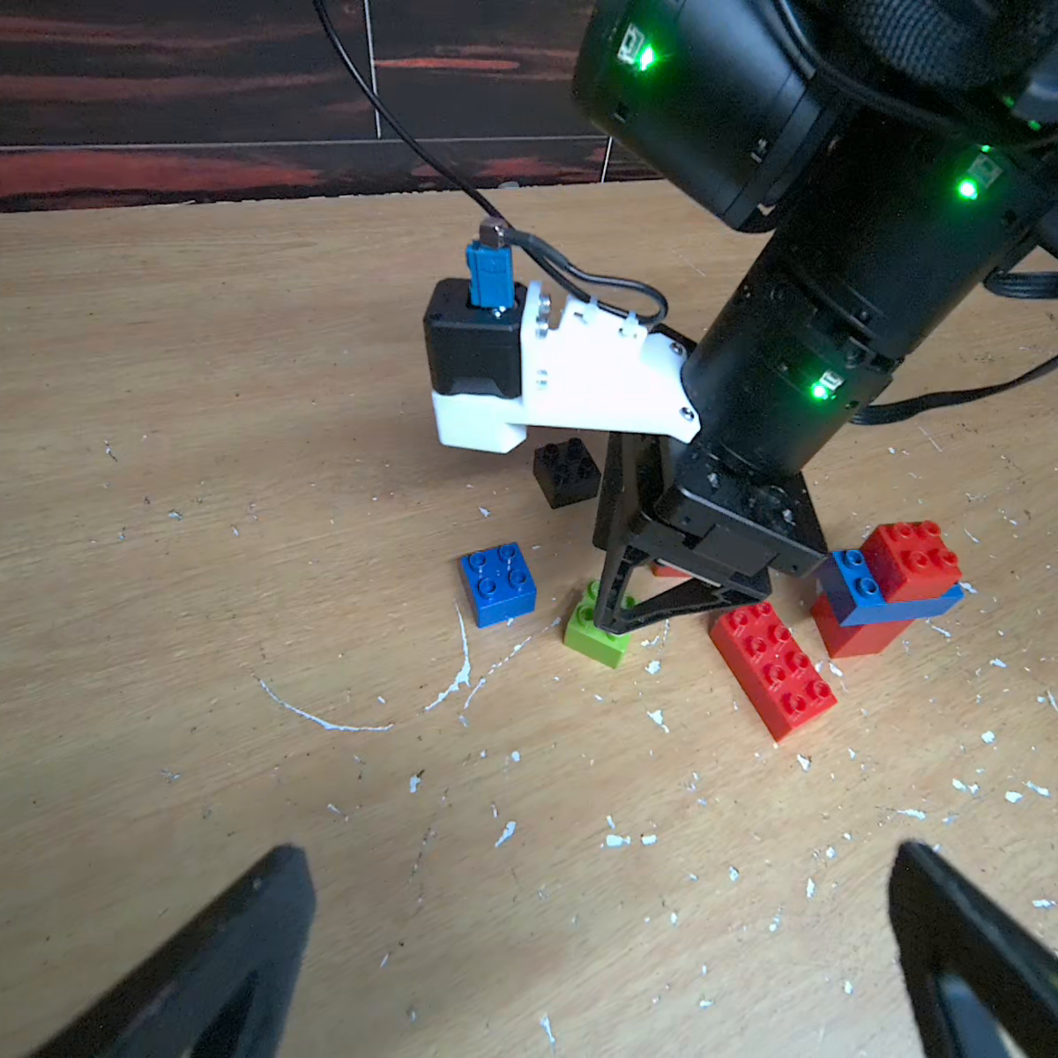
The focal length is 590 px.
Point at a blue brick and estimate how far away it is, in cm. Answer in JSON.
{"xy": [498, 575], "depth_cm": 30.7}
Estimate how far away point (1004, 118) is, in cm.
13.7
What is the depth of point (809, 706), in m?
0.29
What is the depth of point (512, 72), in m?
0.51
